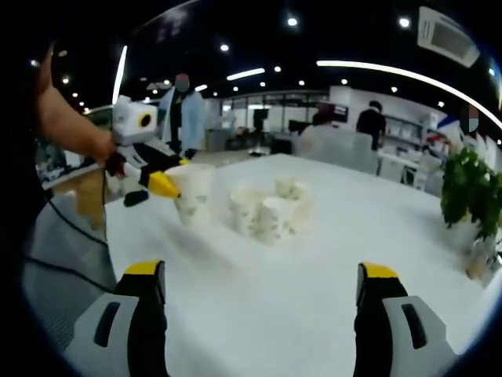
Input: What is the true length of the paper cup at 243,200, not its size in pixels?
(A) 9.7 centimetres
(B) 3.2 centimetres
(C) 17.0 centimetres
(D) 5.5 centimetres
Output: (A)
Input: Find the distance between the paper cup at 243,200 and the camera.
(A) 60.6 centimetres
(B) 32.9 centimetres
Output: (B)
